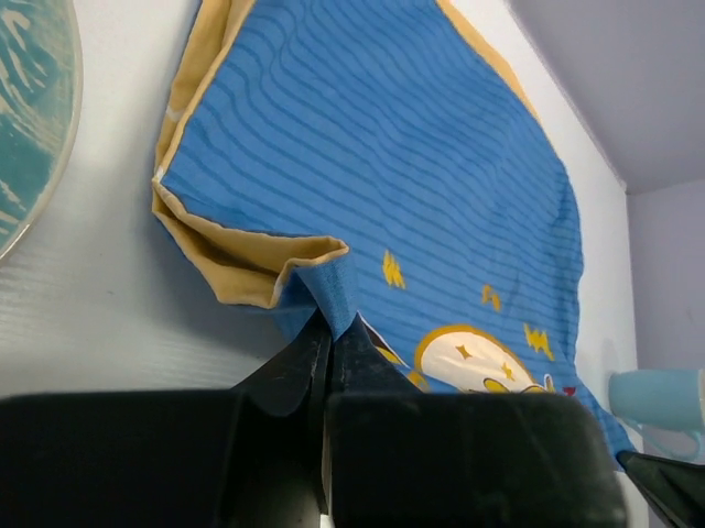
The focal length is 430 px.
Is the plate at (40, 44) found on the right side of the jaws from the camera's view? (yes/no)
No
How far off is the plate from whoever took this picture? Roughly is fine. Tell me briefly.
Looks like 14 centimeters.
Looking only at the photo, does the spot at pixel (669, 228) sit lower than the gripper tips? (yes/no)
No.
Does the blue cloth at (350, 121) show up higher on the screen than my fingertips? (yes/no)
Yes.
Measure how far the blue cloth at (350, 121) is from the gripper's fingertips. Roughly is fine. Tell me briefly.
approx 16 centimeters
